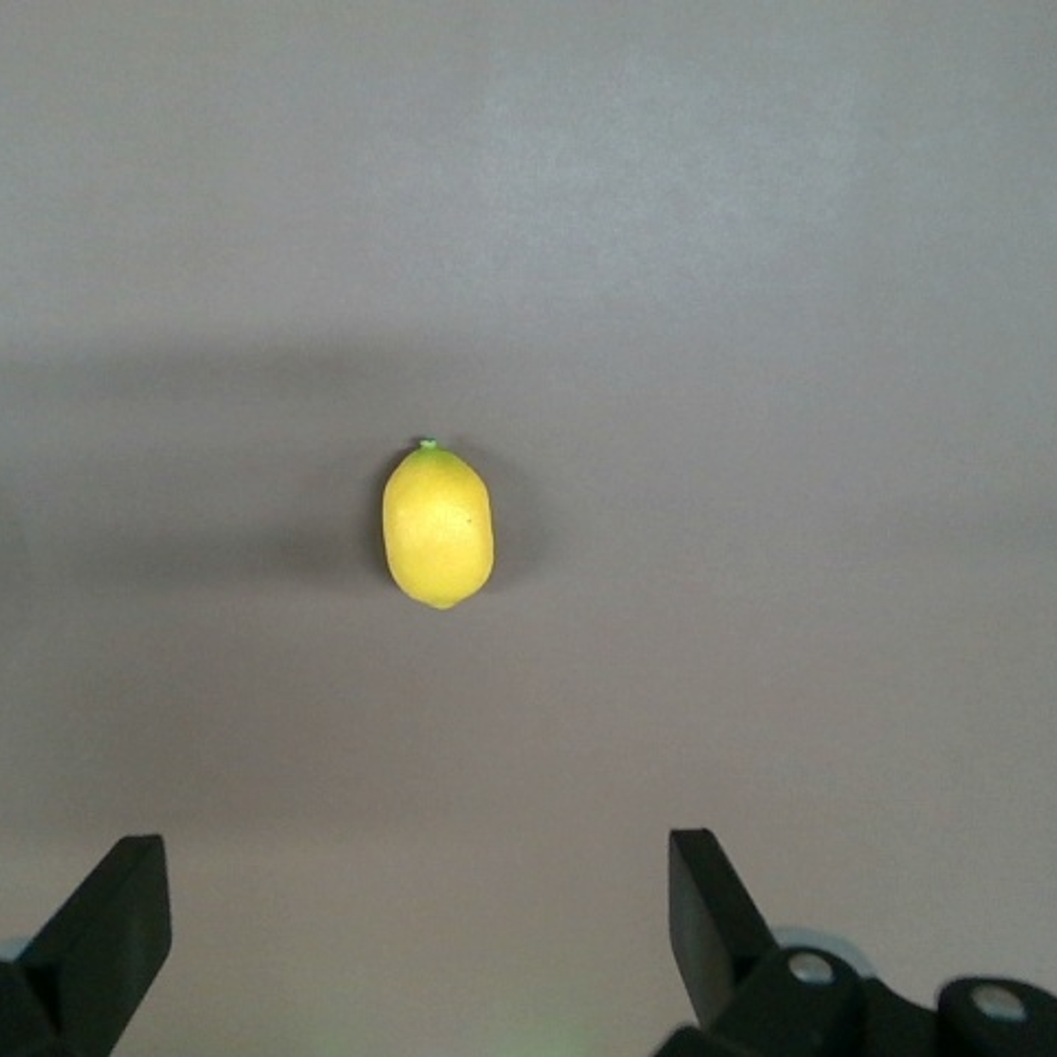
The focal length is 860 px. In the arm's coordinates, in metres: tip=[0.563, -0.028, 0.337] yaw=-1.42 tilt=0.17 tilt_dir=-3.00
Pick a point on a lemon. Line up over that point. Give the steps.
Lemon: at (439, 545)
Going straight down, the gripper lands at: (449, 489)
Error right in the image ≈ -0.005 m
Error up in the image ≈ -0.029 m
Image right, in the arm's axes = (cos(yaw), sin(yaw)) = (cos(-1.42), sin(-1.42)) = (0.150, -0.989)
Image up, in the arm's axes = (-sin(yaw), cos(yaw)) = (0.989, 0.150)
Move = error right × image right + error up × image up = -0.005 × (0.150, -0.989) + (-0.029) × (0.989, 0.150) = (-0.029, 0.001) m
Goal = tip + move = (0.563, -0.028) + (-0.029, 0.001) = (0.534, -0.027) m
Distance to move = √((-0.029)² + 0.001²) = 0.029 m
Lined up already (within 0.02 m)? 0.029 ≥ 0.02, so no
